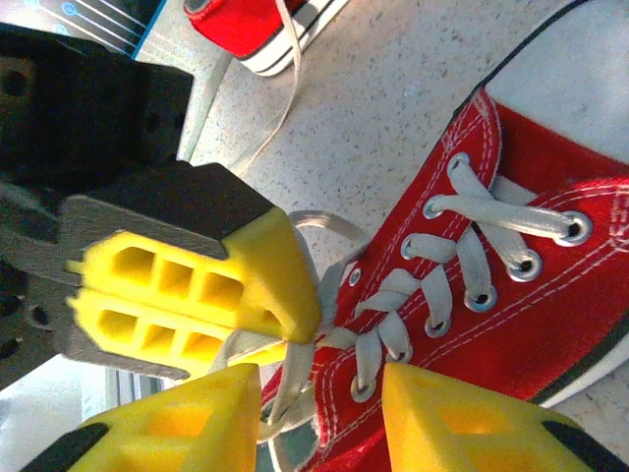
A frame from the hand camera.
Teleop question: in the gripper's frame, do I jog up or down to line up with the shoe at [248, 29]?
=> up
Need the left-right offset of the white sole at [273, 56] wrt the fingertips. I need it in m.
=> left: 0.033
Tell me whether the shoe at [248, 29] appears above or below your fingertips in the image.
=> above
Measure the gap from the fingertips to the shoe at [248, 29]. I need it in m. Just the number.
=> 0.249
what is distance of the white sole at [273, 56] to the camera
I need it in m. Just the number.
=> 0.274
